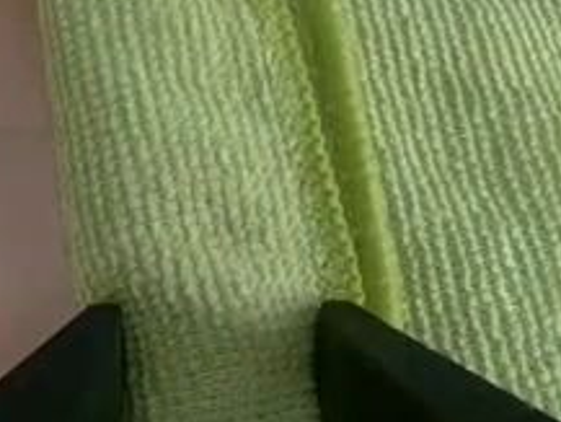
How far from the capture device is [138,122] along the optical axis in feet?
0.338

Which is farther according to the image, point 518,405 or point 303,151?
point 303,151

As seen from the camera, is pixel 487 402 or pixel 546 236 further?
pixel 546 236

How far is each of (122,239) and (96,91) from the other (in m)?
0.020

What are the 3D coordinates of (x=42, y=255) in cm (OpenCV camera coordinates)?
(-2.9, 0.5, 10.0)

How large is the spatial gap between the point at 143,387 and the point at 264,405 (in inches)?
0.57

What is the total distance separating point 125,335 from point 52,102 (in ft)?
0.104

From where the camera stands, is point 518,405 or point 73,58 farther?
point 73,58

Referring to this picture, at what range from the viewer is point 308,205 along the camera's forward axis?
0.361 ft

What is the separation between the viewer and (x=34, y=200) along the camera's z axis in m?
0.102

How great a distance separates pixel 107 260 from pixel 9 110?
0.079ft

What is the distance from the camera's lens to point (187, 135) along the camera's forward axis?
0.105 metres

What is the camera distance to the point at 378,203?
111mm

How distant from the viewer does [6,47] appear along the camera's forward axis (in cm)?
10.6

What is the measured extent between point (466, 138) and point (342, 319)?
0.032m

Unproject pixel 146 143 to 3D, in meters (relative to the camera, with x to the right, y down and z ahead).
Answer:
(-0.017, -0.008, 0.103)

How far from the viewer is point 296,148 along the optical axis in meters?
0.112

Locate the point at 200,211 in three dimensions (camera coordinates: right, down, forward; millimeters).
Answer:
(-10, 0, 102)

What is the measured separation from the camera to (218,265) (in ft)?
0.331

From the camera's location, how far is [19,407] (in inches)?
2.86
